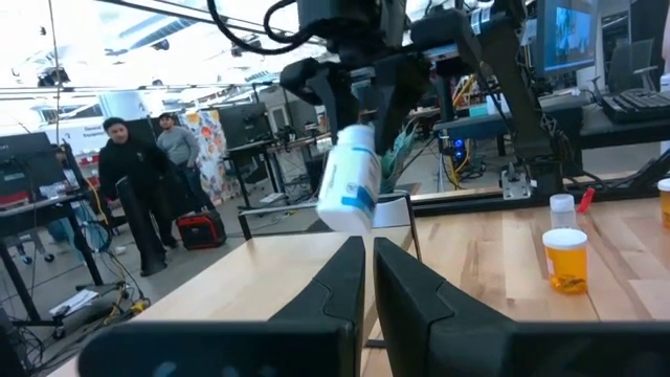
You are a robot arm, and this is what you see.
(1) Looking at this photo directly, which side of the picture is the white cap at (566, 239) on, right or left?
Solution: right
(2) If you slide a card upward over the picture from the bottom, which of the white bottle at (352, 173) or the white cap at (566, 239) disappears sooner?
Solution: the white cap
